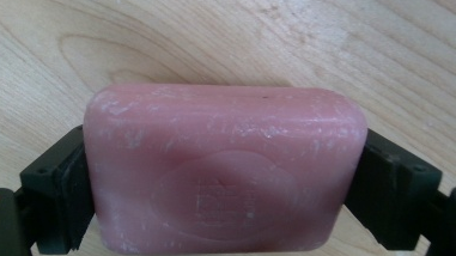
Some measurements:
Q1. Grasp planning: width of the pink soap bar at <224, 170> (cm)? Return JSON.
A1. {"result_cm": 4.9}

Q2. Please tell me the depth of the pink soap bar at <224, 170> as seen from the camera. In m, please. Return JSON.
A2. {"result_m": 0.065}

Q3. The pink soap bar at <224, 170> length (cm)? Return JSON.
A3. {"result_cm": 7.1}

